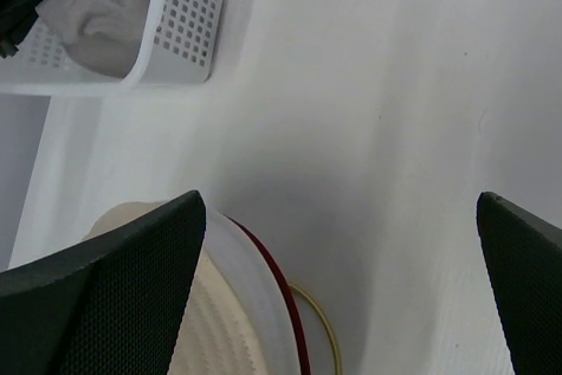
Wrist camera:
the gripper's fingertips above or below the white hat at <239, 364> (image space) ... Above
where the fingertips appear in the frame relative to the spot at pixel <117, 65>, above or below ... Below
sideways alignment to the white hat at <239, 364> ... Left by 4.9 cm
